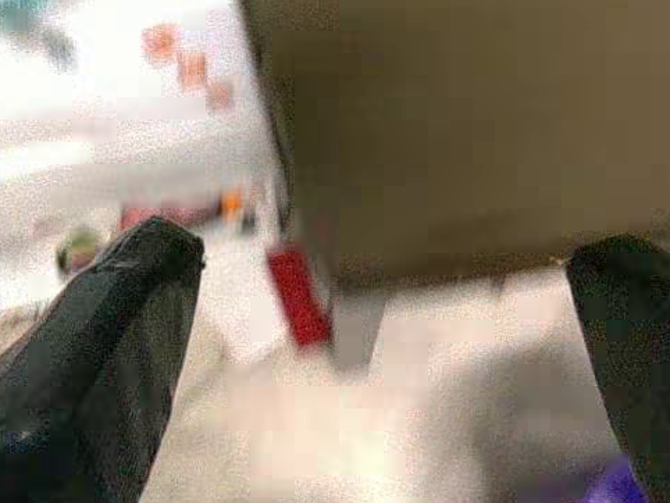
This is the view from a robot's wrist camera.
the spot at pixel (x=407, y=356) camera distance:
74 cm
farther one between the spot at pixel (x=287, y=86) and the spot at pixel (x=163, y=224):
The spot at pixel (x=287, y=86)
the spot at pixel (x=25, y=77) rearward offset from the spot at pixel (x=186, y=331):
28 cm
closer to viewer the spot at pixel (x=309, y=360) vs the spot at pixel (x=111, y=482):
The spot at pixel (x=111, y=482)
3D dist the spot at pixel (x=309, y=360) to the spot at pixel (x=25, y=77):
48 cm
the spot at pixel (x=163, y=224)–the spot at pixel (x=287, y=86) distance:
4 cm
